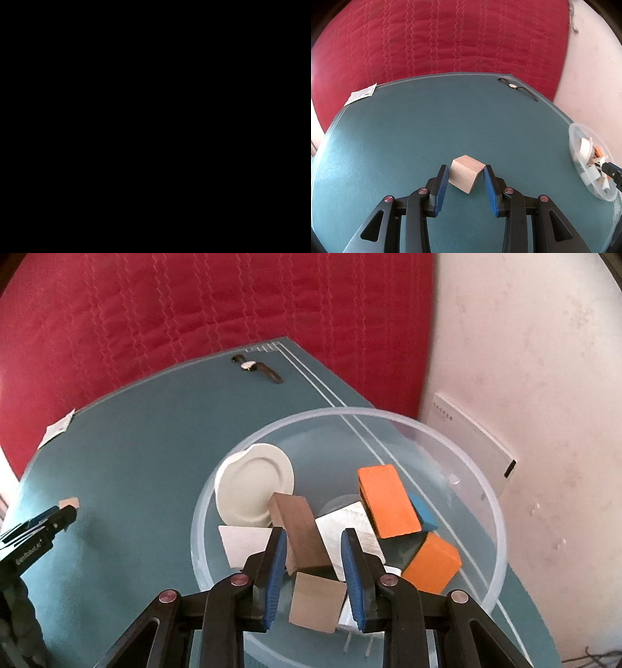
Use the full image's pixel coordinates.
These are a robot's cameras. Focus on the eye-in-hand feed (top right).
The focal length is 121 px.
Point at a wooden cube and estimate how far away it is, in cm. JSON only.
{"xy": [467, 176], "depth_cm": 11.8}
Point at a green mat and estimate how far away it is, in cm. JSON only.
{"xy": [408, 136], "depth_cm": 19.0}
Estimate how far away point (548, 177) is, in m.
0.15
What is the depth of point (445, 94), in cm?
30.4
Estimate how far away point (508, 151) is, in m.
0.18
